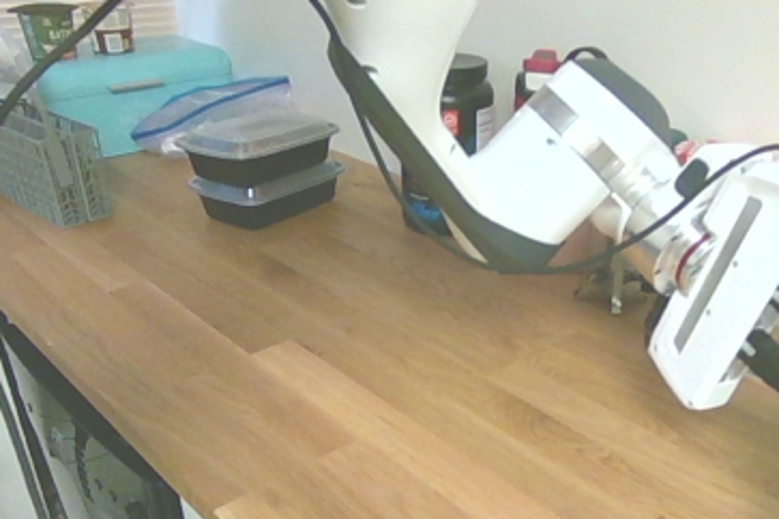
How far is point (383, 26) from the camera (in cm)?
46.6
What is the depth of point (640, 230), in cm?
64.4
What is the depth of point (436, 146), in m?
0.548
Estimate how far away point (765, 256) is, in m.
0.581
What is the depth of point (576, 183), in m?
0.611
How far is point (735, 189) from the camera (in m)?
0.592
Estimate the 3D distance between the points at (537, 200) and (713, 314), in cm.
15.7
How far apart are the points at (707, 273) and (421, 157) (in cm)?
23.5
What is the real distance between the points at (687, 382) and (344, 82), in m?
0.344
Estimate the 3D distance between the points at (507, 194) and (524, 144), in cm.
3.8
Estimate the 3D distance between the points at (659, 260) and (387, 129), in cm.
23.3
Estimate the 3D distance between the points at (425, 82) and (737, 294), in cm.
27.0
